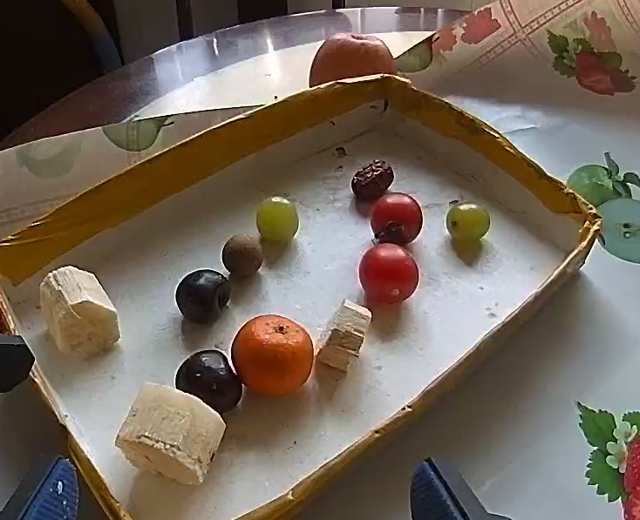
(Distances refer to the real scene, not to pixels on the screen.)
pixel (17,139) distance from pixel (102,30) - 84 centimetres.
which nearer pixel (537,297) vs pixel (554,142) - Pixel (537,297).
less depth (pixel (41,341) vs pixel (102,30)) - Pixel (41,341).
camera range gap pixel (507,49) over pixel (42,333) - 20 centimetres.
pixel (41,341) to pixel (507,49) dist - 44 centimetres.
